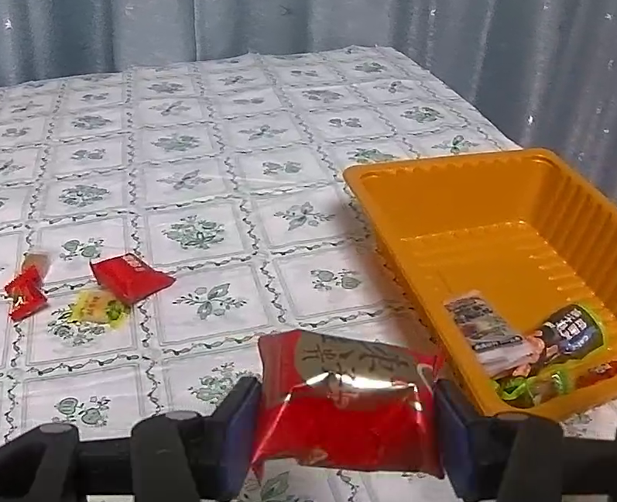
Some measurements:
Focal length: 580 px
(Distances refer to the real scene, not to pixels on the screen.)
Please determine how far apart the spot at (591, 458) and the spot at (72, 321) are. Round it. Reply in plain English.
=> approx 40 cm
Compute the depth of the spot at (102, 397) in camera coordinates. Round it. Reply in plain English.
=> 36 cm from the camera.
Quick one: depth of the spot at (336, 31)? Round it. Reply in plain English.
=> Depth: 93 cm.
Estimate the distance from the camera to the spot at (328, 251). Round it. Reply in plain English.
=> Somewhere near 50 cm.
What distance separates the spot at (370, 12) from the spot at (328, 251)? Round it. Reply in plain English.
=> Just about 59 cm.
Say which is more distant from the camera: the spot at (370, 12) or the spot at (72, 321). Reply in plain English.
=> I'd go with the spot at (370, 12).
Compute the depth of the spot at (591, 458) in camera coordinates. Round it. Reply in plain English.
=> Its depth is about 9 cm.
